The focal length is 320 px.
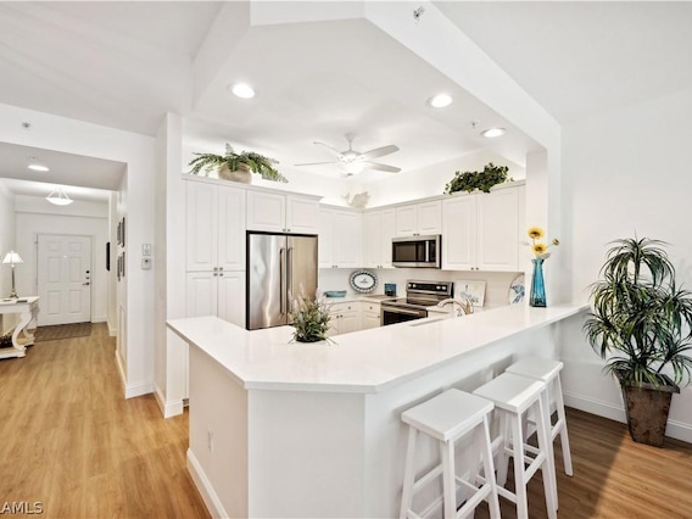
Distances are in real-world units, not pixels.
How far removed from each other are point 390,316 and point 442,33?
3214mm

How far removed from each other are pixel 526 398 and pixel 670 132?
103 inches

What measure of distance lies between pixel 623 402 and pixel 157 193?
477 centimetres

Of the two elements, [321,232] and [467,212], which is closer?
[467,212]

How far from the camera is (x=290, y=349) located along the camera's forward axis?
1.58m

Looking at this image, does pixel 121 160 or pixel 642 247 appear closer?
pixel 642 247

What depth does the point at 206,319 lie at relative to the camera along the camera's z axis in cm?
227

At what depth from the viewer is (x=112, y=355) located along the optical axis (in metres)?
4.84

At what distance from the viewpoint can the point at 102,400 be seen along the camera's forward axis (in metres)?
3.23

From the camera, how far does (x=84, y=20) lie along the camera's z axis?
1794mm

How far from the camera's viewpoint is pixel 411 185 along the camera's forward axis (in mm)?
4859

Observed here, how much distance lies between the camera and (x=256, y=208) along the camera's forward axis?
142 inches

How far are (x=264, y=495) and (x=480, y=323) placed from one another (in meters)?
1.58

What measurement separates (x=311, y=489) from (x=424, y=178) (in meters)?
4.17

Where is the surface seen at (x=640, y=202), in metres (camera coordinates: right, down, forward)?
(2.50, -0.48, 2.74)

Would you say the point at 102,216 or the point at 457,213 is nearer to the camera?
the point at 457,213

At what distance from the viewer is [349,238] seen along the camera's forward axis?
194 inches

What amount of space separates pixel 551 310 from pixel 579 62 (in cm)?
183

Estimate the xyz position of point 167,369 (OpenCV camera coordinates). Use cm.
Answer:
(-162, 100, 294)

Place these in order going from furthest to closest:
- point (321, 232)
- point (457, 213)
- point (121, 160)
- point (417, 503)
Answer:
point (321, 232), point (457, 213), point (121, 160), point (417, 503)

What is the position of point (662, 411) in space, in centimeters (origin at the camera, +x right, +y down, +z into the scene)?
(236, 113, 241)

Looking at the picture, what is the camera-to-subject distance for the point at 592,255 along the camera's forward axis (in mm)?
2986

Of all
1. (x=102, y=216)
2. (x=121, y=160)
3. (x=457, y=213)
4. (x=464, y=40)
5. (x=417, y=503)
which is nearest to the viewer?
(x=417, y=503)
